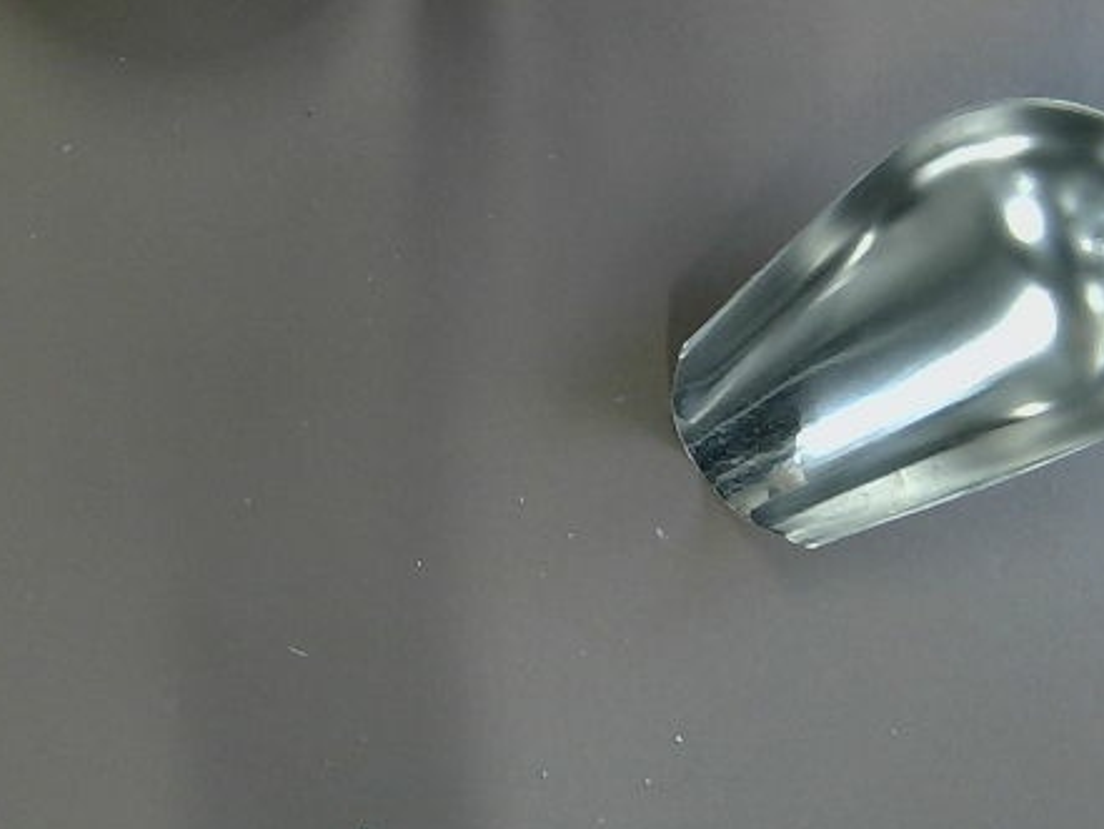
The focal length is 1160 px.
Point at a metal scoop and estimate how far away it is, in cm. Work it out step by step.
Location: (937, 324)
Edge pixels: (936, 126), (1060, 459)
Size in pixels = √((1060 - 936)² + (459 - 126)²) = 355 px
Actual size ≈ 9.9 cm
Depth = focal length × actual size / size in pixels = 1160 × 9.9 / 355 = 32.3 cm
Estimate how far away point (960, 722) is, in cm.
35.0
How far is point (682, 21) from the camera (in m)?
0.357
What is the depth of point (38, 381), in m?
0.367
